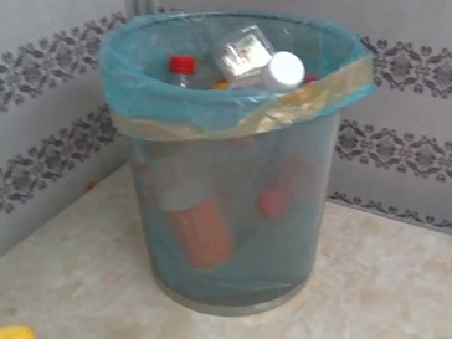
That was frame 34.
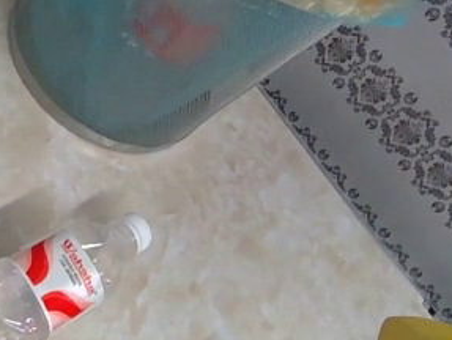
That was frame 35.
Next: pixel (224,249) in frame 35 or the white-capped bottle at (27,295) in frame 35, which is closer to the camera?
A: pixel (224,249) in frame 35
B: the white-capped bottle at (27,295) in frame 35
B: the white-capped bottle at (27,295) in frame 35
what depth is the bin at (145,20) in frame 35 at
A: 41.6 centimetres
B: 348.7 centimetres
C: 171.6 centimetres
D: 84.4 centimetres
A: 41.6 centimetres
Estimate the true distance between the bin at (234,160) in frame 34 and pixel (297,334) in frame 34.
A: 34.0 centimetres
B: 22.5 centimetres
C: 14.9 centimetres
B: 22.5 centimetres
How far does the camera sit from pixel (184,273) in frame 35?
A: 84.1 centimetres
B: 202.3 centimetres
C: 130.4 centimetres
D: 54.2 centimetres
D: 54.2 centimetres
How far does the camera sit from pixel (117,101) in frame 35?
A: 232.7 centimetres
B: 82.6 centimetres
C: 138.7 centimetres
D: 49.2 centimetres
D: 49.2 centimetres
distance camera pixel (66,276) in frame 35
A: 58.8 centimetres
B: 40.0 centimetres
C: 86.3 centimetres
B: 40.0 centimetres
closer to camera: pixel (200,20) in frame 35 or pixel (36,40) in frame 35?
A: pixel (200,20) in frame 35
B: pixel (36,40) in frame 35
A: pixel (200,20) in frame 35
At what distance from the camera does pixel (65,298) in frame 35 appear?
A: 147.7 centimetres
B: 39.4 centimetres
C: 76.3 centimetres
B: 39.4 centimetres
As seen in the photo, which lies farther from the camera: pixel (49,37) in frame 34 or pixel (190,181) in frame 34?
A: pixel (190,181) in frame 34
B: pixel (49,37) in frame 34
B: pixel (49,37) in frame 34
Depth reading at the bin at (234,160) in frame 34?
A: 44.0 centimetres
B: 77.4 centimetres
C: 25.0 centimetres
A: 44.0 centimetres
